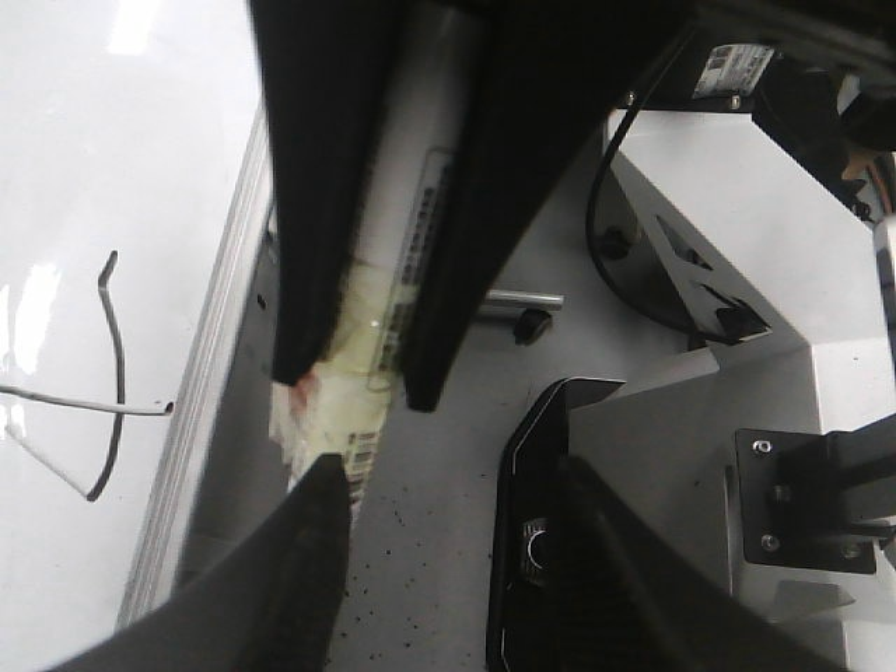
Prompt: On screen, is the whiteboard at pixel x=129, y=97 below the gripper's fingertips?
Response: no

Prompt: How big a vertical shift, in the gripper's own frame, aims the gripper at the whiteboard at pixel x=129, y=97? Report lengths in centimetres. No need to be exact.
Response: 5 up

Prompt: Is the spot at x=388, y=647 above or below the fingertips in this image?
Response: below

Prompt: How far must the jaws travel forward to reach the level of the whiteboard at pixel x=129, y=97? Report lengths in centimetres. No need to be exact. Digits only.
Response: 24

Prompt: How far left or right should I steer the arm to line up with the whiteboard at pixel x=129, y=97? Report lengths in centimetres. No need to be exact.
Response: 14 left

